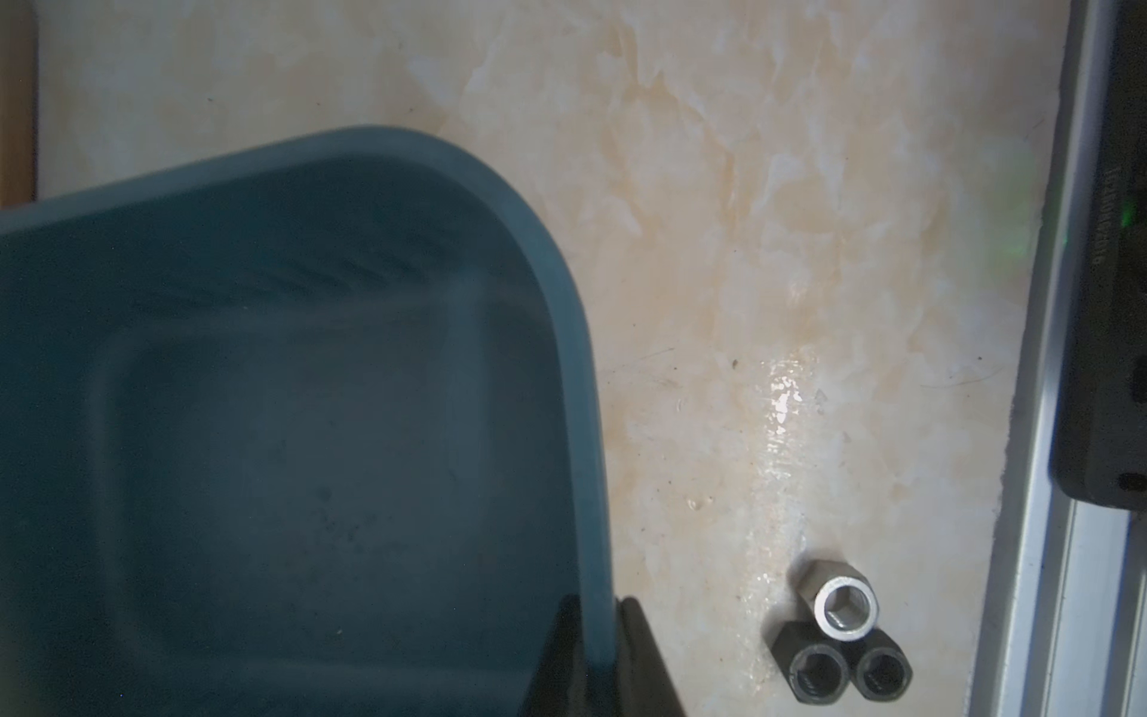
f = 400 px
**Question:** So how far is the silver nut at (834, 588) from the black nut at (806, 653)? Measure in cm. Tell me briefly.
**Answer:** Approximately 2.5 centimetres.

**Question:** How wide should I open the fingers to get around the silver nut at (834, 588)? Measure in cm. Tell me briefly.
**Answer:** About 2.4 centimetres, judging by the image.

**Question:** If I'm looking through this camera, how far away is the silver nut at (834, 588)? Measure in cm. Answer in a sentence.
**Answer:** I'd say 15.5 centimetres.

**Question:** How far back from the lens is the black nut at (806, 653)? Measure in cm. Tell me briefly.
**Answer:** Roughly 15.3 centimetres.

